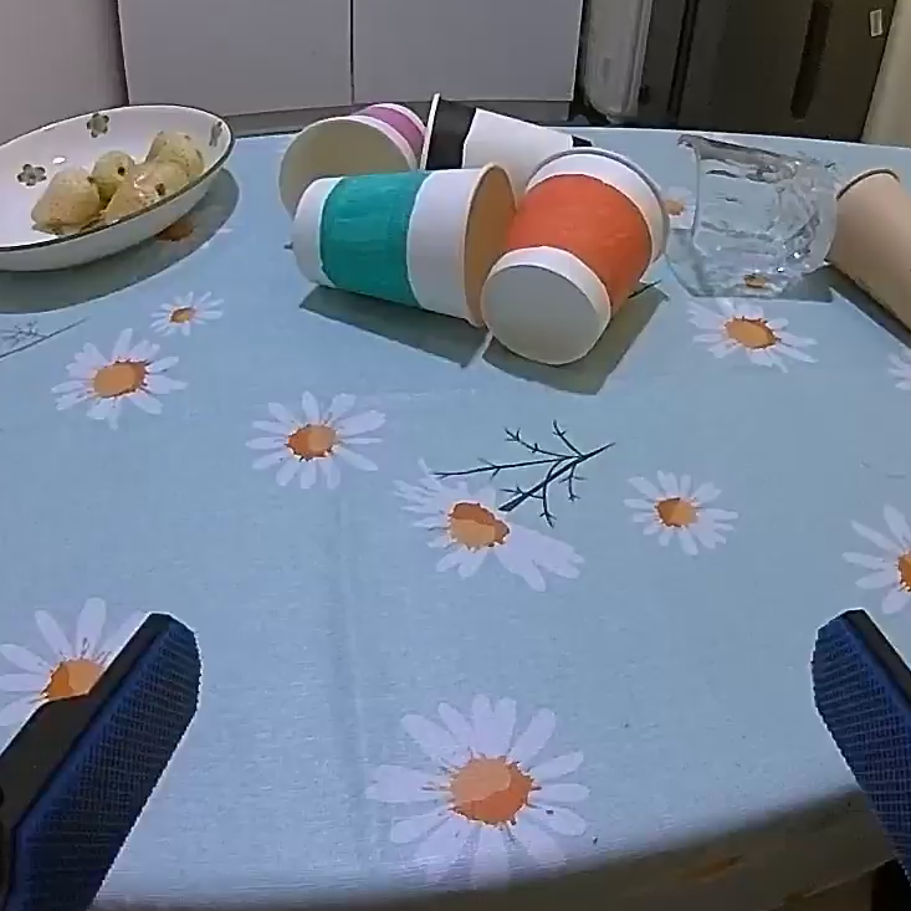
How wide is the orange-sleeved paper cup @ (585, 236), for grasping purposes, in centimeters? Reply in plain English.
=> The span of the orange-sleeved paper cup @ (585, 236) from edge to edge is 6.2 cm.
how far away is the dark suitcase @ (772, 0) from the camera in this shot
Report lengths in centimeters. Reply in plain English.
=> The dark suitcase @ (772, 0) lies at roughly 108.4 cm from the camera.
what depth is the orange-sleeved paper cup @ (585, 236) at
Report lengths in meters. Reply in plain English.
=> Looking through the camera, the orange-sleeved paper cup @ (585, 236) is about 0.323 m away.
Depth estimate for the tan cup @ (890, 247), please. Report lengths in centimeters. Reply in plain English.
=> From where the picture was taken, the tan cup @ (890, 247) is about 37.4 cm away.
